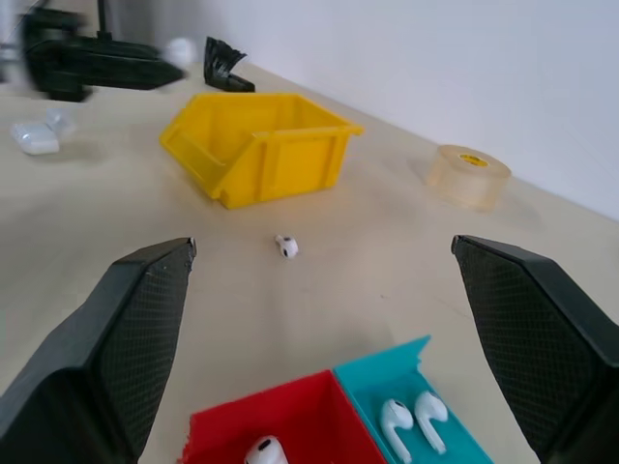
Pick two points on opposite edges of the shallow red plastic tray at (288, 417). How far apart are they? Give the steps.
True size ≈ 7.8 cm
Edges: (191, 417), (358, 417)
Size in the image = 358 - 191 = 167 px
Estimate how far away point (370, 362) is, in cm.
21.7
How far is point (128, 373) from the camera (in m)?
0.064
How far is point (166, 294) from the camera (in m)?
0.082
